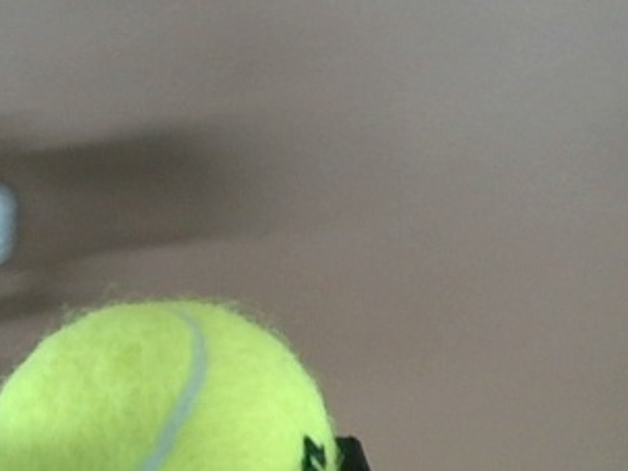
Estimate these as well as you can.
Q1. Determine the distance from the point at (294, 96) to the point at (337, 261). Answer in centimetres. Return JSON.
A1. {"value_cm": 10.6}

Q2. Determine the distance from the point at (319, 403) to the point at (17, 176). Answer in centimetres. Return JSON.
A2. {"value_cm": 38.7}

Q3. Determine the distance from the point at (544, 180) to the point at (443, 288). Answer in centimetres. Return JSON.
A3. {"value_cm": 8.6}

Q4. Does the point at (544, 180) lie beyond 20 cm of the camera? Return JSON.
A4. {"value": true}

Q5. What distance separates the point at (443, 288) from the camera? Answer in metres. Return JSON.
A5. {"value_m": 0.492}

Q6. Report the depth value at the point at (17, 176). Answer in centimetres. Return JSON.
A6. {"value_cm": 47.4}

